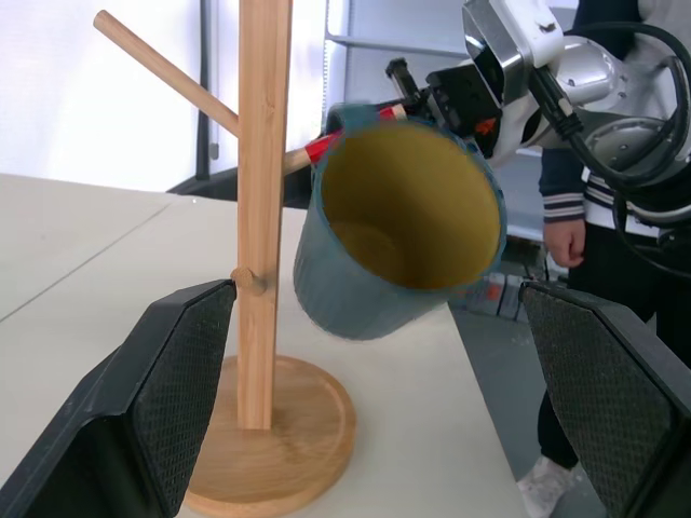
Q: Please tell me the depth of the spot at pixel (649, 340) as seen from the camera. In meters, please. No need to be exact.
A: 0.07
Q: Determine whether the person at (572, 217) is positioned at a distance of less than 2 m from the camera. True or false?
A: True.
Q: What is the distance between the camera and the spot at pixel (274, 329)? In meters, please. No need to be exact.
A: 0.25
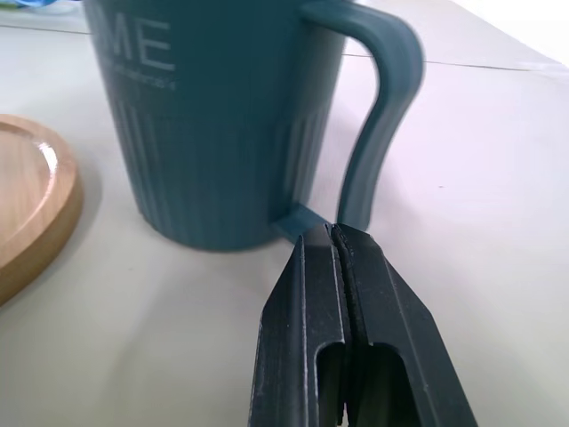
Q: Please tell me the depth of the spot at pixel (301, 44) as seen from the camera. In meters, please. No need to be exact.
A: 0.09
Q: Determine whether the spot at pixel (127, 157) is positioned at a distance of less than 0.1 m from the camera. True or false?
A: False.
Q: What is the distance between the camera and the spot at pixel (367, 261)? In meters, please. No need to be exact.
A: 0.07
